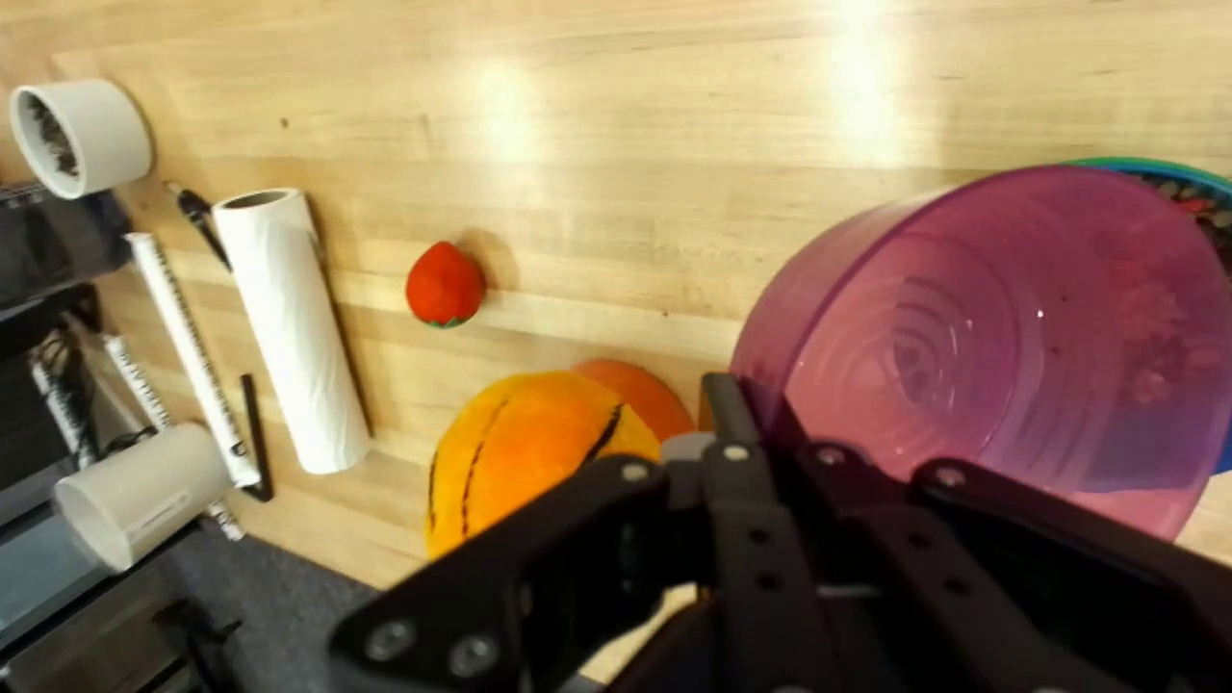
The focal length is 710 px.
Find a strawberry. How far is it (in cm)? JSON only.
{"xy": [446, 283], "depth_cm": 40.4}
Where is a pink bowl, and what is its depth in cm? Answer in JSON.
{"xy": [914, 339], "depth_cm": 20.7}
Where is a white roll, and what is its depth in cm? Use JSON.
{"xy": [290, 326], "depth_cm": 48.4}
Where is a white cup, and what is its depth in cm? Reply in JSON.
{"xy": [81, 139], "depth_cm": 50.2}
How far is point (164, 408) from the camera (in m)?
0.725
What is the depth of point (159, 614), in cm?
385.4
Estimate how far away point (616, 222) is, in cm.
36.5
